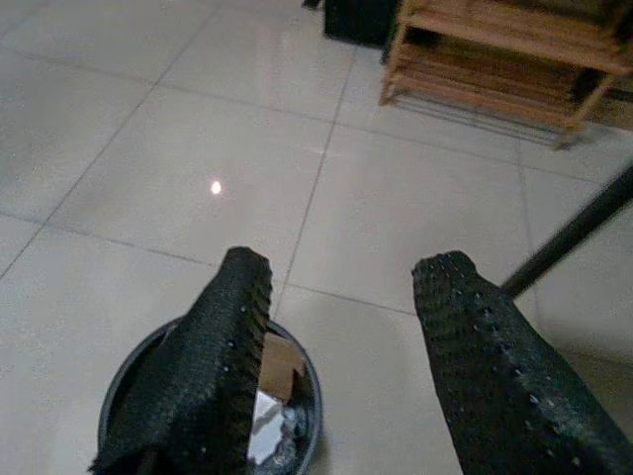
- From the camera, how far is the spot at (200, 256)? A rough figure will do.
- 846 mm
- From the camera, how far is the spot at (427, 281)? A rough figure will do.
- 93 mm
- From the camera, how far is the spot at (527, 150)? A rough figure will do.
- 1115 mm
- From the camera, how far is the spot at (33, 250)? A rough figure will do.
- 819 mm
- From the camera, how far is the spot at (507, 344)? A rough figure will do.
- 65 mm
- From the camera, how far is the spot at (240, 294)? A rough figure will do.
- 76 mm
